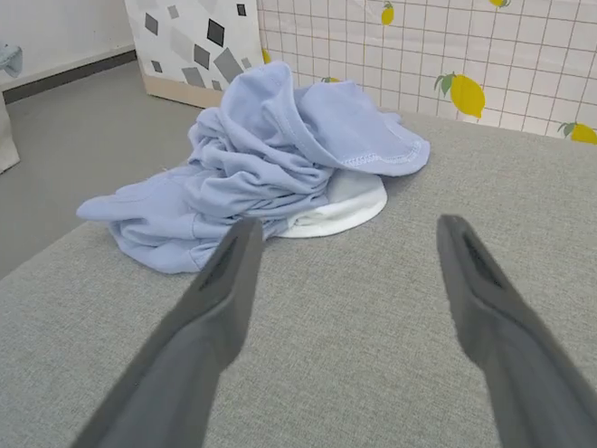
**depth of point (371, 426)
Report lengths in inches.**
8.5 in

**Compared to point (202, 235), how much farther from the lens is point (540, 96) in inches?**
20.5 in

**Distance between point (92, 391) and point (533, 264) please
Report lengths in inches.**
10.8 in

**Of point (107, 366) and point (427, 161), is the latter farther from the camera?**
yes

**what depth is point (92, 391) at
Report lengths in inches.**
10.1 in

